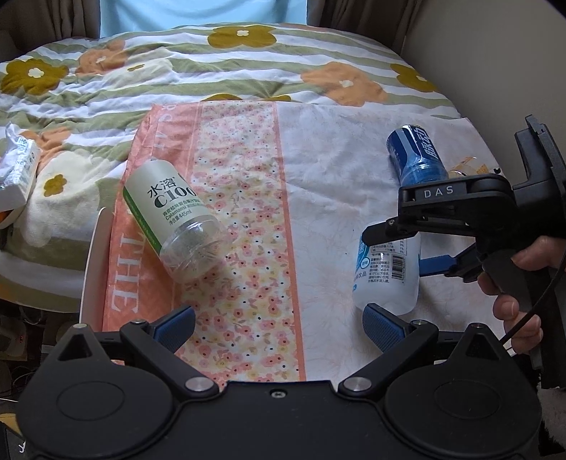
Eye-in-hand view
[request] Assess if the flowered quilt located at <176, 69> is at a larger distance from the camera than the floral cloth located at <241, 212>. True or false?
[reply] true
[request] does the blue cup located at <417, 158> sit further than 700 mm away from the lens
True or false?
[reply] false
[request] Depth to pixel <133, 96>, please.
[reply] 63.0 cm
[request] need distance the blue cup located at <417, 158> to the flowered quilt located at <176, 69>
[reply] 78.0 cm
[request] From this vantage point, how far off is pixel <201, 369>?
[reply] 19.7 cm
